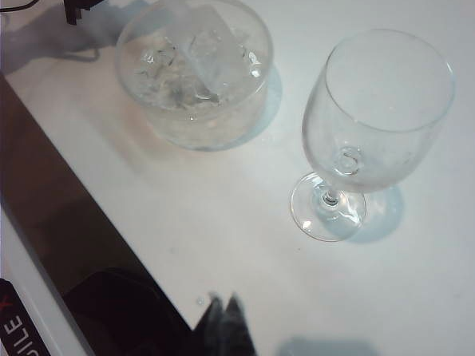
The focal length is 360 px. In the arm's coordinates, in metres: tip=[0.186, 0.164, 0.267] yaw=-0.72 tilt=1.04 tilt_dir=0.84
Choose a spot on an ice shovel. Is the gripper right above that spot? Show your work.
Ice shovel: at (199, 41)
Where the gripper would land: (249, 341)
Offset right in the image ≈ -0.060 m
Offset up in the image ≈ 0.280 m
Image right, in the arm's axes = (cos(yaw), sin(yaw)) = (cos(-0.72), sin(-0.72)) = (0.752, -0.659)
Image up, in the arm's axes = (-sin(yaw), cos(yaw)) = (0.659, 0.752)
Move = offset right · image right + offset up · image up = -0.060 · (0.752, -0.659) + 0.280 · (0.659, 0.752) = (0.139, 0.250) m
Target = tip + move = (0.186, 0.164) + (0.139, 0.250) = (0.325, 0.414) m
Length of the move = √(0.139² + 0.250²) = 0.286 m
Lined up (within 0.02 m)? 0.286 ≥ 0.02, so no
